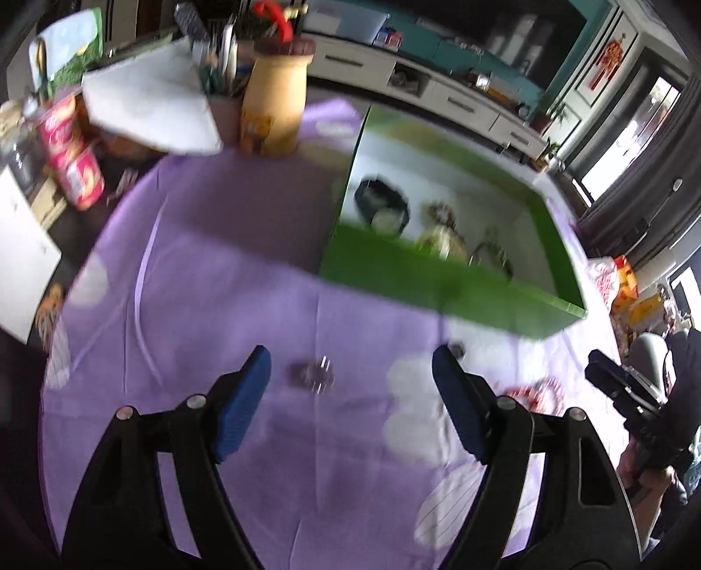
What is the depth value of the spot at pixel x=349, y=400 (cm)? Number only.
17.6
Compared with the spot at pixel x=397, y=148, is the spot at pixel x=477, y=113 closer to the camera? (yes/no)
No
So how far away from us is the spot at pixel x=379, y=240 in this picture (cm)? Number only.
16.7
Report the depth value at the spot at pixel x=288, y=207. Give it in cm. Number only.
24.7
From the spot at pixel x=397, y=148, how far is the spot at pixel x=349, y=400 (cm)? Number only.
29.1
